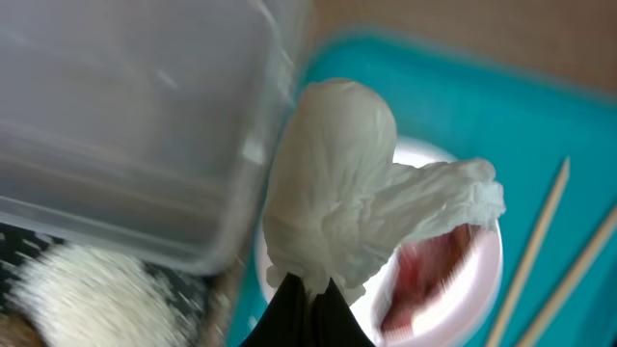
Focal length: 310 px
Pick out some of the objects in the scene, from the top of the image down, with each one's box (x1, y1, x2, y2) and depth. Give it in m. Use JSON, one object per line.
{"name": "clear plastic container", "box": [0, 0, 304, 274], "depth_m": 0.249}
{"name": "blue tray", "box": [228, 33, 617, 346], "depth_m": 0.240}
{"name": "white bowl", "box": [255, 139, 503, 347], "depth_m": 0.253}
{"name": "wooden chopstick", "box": [486, 157, 570, 347], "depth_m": 0.254}
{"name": "wooden chopstick", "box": [517, 205, 617, 346], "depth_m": 0.264}
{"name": "red food piece", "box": [380, 225, 477, 333], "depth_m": 0.246}
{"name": "white shredded pile", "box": [12, 245, 195, 347], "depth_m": 0.273}

